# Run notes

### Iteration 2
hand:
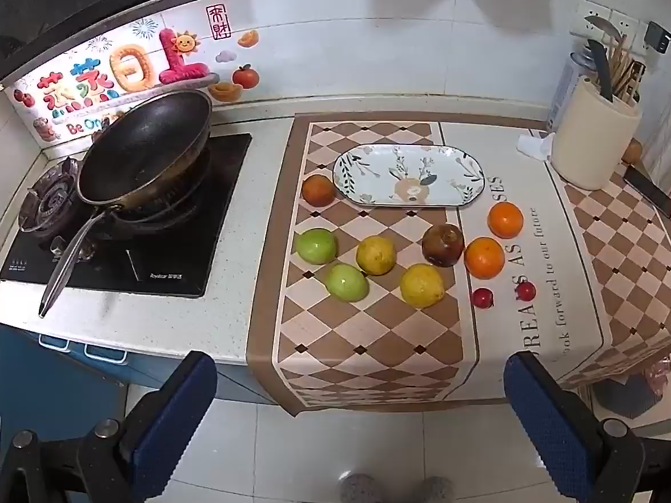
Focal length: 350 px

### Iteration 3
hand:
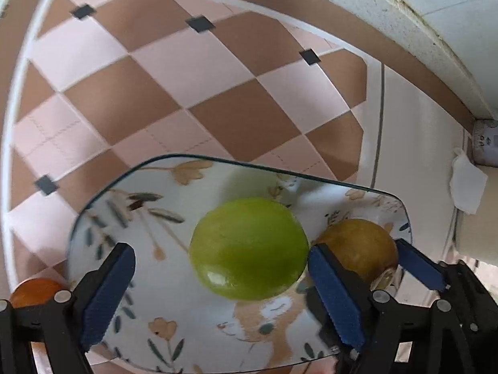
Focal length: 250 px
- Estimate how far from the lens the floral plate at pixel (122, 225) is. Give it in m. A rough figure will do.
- The floral plate at pixel (122, 225) sits 0.13 metres from the camera.

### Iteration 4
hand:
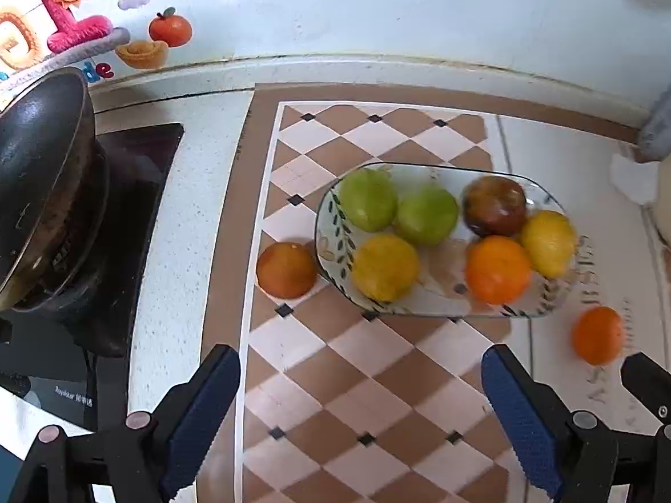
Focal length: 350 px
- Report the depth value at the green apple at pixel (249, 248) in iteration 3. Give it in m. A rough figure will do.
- In camera coordinates, the green apple at pixel (249, 248) in iteration 3 has a depth of 0.11 metres.

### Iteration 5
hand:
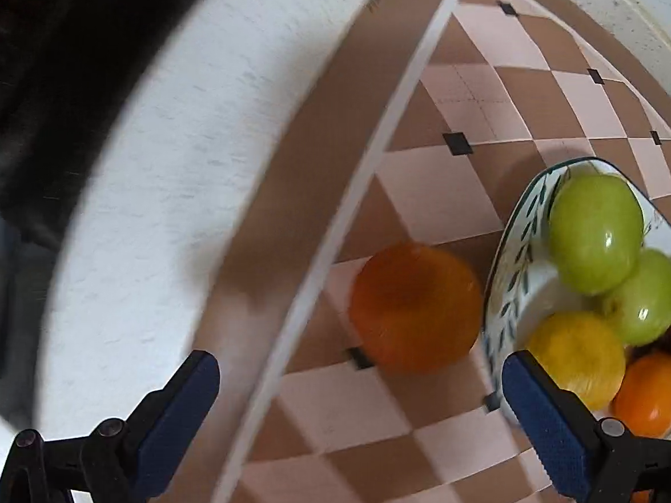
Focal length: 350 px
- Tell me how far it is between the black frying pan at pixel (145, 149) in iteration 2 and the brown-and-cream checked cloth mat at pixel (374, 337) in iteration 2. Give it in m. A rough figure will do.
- A string stretched from the black frying pan at pixel (145, 149) in iteration 2 to the brown-and-cream checked cloth mat at pixel (374, 337) in iteration 2 would measure 0.61 metres.
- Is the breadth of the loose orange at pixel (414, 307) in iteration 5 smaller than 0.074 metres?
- Yes
